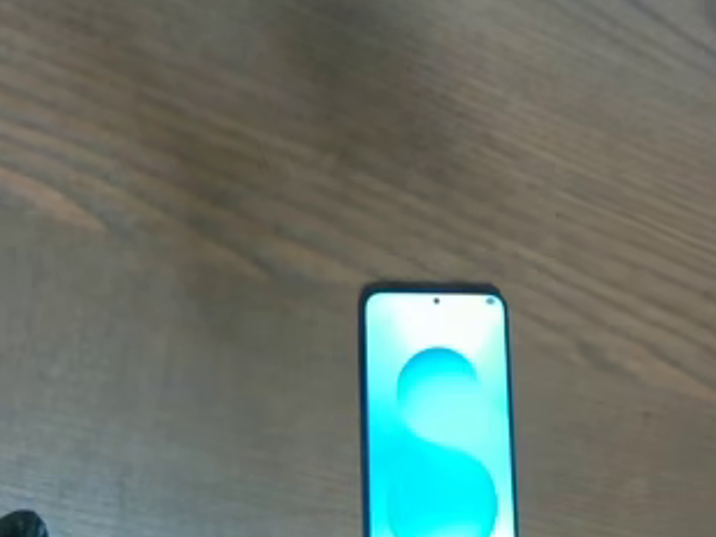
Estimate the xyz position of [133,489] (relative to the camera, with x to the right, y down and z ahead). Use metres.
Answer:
(-0.094, 0.094, 0.323)

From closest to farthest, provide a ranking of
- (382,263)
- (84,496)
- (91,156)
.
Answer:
(84,496) → (91,156) → (382,263)

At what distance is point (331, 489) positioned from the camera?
344 mm

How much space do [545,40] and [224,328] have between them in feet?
0.79

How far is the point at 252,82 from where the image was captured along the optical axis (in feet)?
1.22

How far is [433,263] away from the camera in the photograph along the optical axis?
37.8 cm

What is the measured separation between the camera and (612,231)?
0.41m

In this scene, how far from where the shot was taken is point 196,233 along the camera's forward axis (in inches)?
13.83

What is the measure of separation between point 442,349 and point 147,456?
0.14 meters

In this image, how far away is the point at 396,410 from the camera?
35.2cm

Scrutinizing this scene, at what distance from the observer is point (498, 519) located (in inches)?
13.88

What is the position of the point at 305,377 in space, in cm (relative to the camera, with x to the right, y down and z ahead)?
(-2.4, 5.1, 35.1)

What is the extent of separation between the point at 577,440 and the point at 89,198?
262 mm

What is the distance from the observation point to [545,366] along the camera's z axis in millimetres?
383

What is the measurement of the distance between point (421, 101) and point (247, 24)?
0.309 feet

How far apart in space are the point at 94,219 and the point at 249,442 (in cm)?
12.0

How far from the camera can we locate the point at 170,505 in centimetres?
32.5

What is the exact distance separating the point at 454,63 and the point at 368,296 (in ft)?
0.45

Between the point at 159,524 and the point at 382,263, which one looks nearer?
the point at 159,524

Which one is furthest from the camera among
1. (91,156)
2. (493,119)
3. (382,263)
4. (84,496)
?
(493,119)

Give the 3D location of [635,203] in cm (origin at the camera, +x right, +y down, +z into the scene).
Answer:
(15.7, -3.7, 41.8)

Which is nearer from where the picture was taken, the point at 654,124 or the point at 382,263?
the point at 382,263

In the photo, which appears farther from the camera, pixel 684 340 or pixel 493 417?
pixel 684 340
